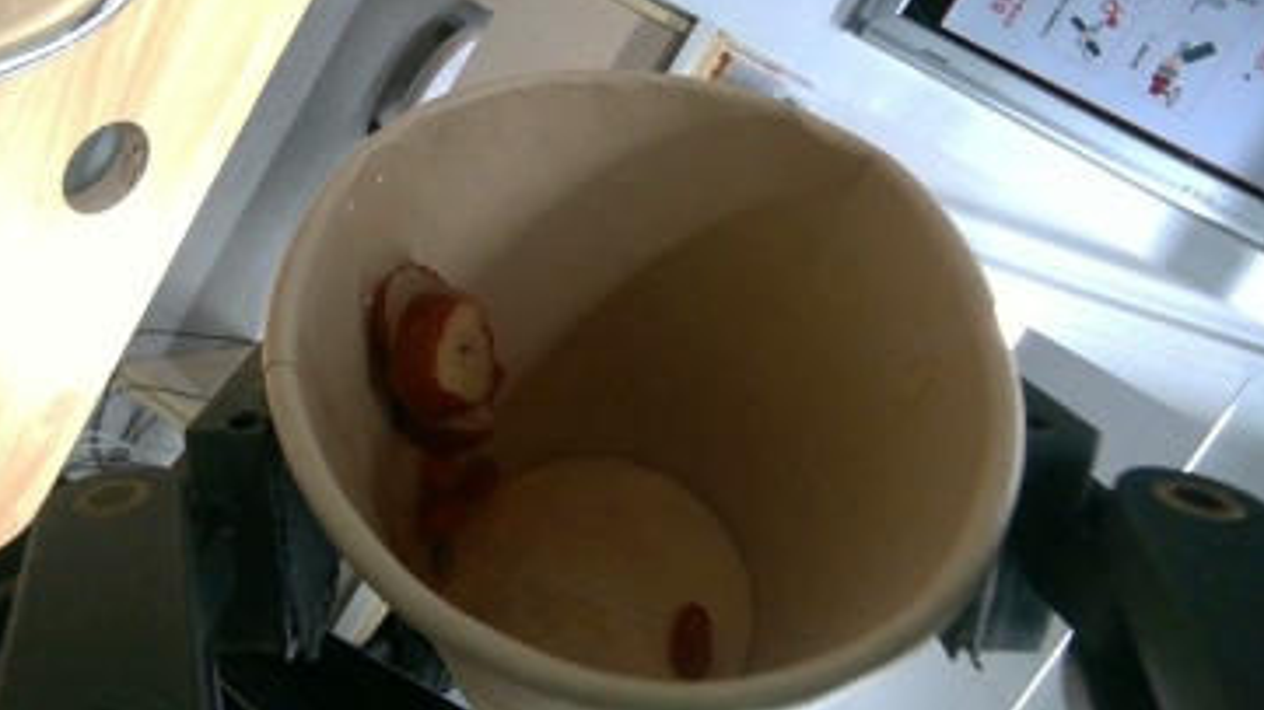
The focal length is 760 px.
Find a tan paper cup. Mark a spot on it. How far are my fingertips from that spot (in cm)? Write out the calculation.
Where the fingertips would meet: at (593, 351), depth ≈ 11.2 cm
Tan paper cup: at (754, 445), depth ≈ 13.7 cm
Forward = object depth − fingertip depth = 13.7 − 11.2 = 2.5 cm
Right of the fingertips ≈ 3.1 cm
Down from the fingertips ≈ 1.9 cm
Distance = √(forward² + right² + down²) = √(2.5² + 3.1² + 1.9²) = 4.4 cm
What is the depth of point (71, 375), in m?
0.423
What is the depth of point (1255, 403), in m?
1.667
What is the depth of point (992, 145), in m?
1.337
